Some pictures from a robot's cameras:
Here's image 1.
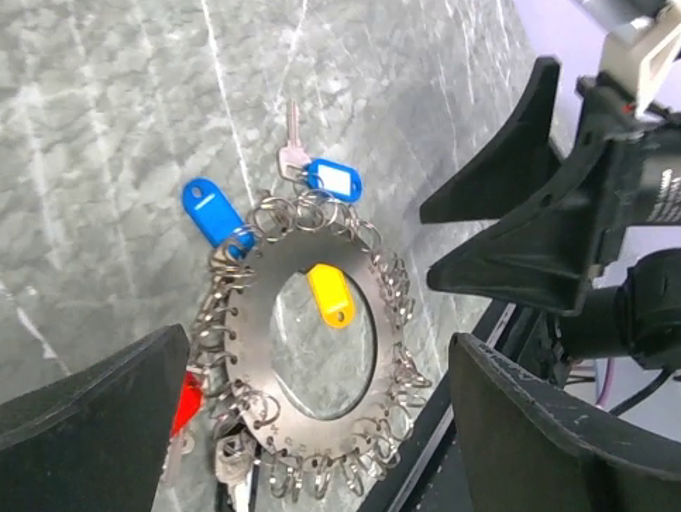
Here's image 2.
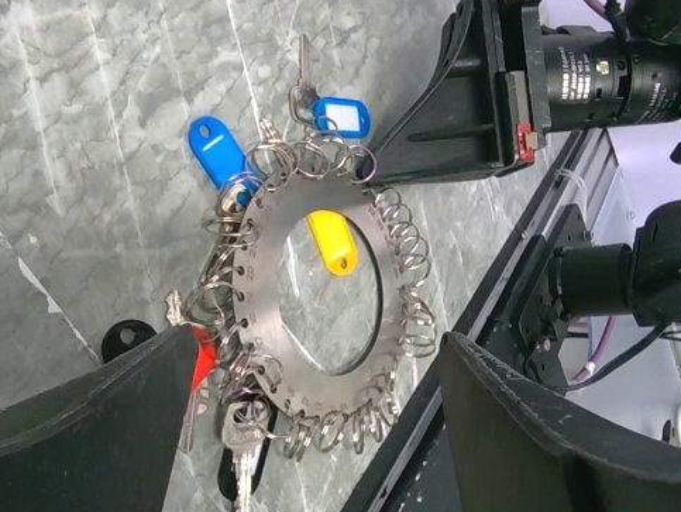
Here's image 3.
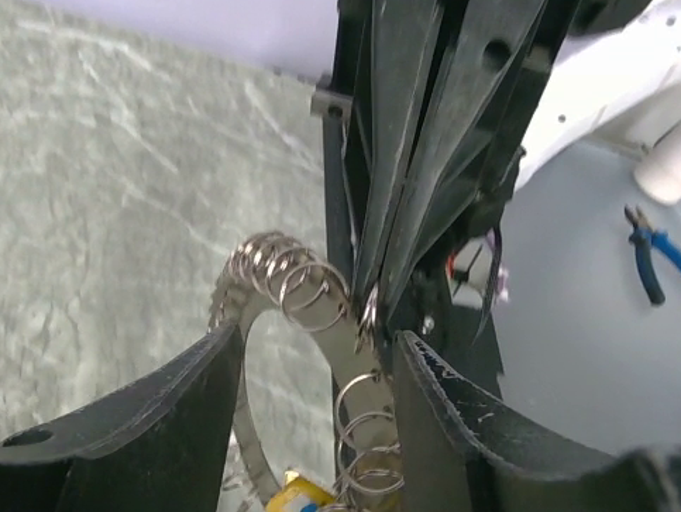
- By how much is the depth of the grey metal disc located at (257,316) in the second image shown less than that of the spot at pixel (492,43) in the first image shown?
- 30cm
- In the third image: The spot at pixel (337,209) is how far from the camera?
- 53cm
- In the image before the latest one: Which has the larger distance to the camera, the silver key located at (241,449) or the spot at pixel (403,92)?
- The spot at pixel (403,92)
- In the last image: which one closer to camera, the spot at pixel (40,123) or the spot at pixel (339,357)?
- The spot at pixel (339,357)
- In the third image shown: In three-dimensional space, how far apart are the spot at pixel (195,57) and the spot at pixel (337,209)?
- 24cm
